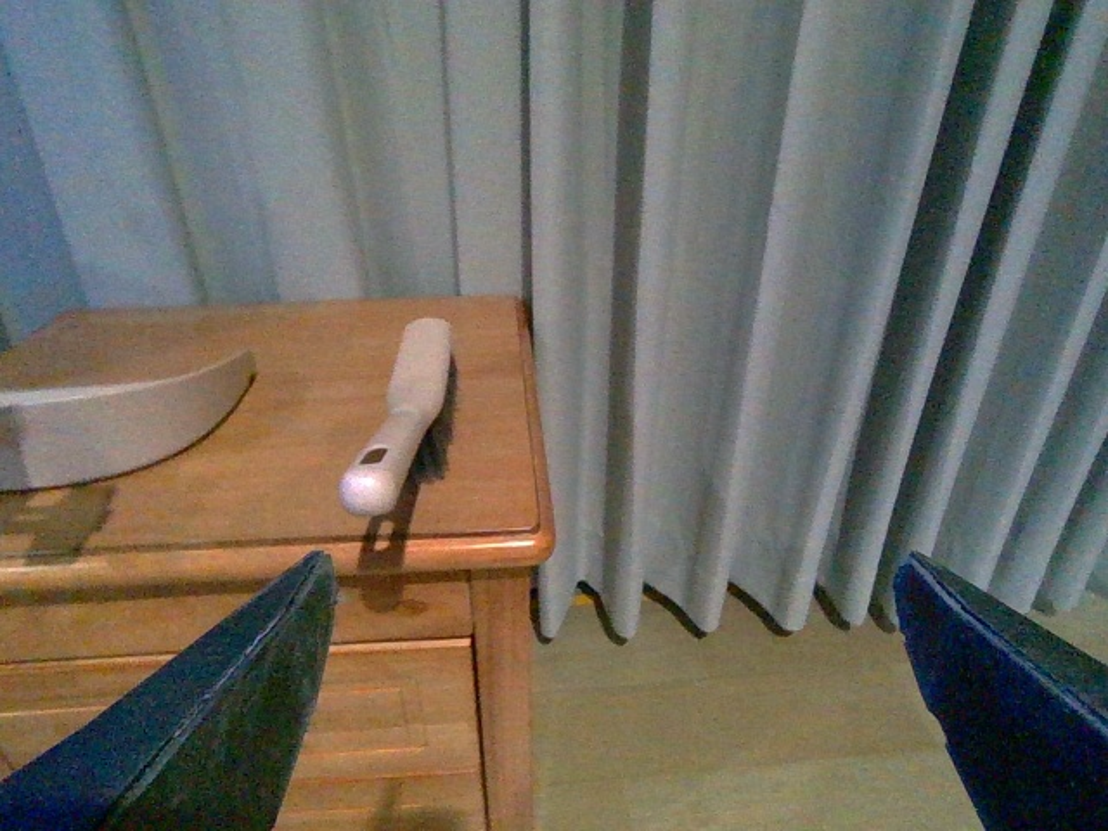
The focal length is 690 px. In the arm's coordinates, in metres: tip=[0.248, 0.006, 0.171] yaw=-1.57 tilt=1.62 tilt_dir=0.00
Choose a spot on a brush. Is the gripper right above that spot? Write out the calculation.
Brush: pixel (402, 418)
Going straight down, the gripper lands: below the picture
Gap right in the picture ≈ -0.100 m
Gap up in the picture ≈ 0.276 m
Picture right, in the arm's axes = (cos(yaw), sin(yaw)) = (cos(-1.57), sin(-1.57)) = (0.001, -1.000)
Picture up, in the arm's axes = (-sin(yaw), cos(yaw)) = (1.000, 0.001)
Move = gap right × picture right + gap up × picture up = -0.100 × (0.001, -1.000) + 0.276 × (1.000, 0.001) = (0.276, 0.100) m
Target = tip + move = (0.248, 0.006) + (0.276, 0.100) = (0.524, 0.106) m
Length of the move = √(0.276² + 0.100²) = 0.294 m
Lined up (within 0.02 m)? 0.294 ≥ 0.02, so no
